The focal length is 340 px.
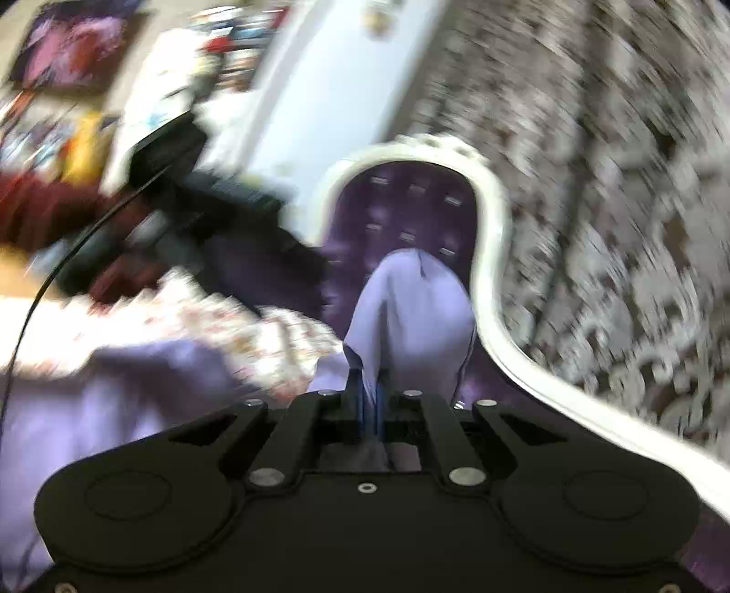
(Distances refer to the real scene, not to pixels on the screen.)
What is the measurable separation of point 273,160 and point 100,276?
79.9 centimetres

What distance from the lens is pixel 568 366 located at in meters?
0.43

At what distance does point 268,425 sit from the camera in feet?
0.27

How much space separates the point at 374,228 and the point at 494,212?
0.875 ft

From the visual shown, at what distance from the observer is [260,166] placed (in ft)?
2.82

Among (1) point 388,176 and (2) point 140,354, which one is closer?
(2) point 140,354

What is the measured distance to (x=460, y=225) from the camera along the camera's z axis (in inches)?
25.82

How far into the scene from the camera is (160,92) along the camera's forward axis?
0.98m

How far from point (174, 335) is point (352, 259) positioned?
0.45 meters

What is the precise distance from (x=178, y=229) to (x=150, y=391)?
0.14m

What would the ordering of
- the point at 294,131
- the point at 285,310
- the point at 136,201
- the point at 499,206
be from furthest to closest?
the point at 294,131 → the point at 285,310 → the point at 499,206 → the point at 136,201

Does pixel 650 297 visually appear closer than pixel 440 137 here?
Yes

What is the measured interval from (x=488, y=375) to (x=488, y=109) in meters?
0.62

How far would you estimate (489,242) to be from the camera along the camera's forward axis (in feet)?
2.02

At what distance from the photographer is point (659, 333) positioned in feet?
0.94

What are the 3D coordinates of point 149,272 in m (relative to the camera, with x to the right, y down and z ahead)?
(-0.145, -0.018, 0.189)

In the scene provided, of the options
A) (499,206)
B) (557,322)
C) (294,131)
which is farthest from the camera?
(294,131)

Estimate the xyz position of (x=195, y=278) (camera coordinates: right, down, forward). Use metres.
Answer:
(-0.121, -0.015, 0.213)

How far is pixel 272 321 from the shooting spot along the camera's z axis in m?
0.58

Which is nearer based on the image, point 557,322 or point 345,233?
point 557,322

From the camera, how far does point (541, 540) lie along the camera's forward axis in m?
0.04

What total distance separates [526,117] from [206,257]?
0.70m

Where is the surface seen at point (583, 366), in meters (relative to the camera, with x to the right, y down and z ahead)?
(0.301, 0.095, 0.406)
